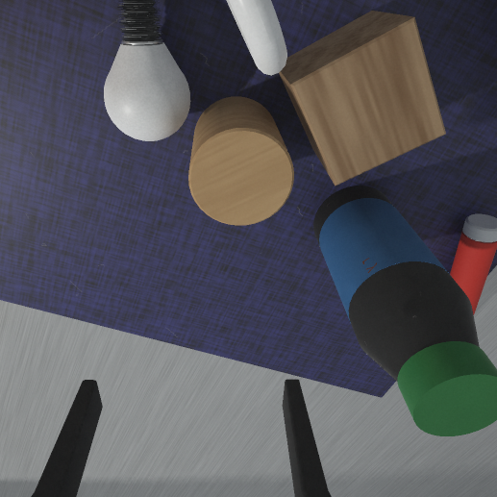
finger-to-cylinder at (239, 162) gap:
8.2 centimetres.
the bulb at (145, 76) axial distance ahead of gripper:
8.6 centimetres.
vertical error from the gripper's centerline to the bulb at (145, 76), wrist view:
7.3 centimetres up.
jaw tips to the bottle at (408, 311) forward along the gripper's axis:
2.8 centimetres.
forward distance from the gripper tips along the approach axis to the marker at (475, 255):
10.4 centimetres.
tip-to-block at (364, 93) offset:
6.1 centimetres right / 6.9 centimetres up / 7.4 centimetres forward.
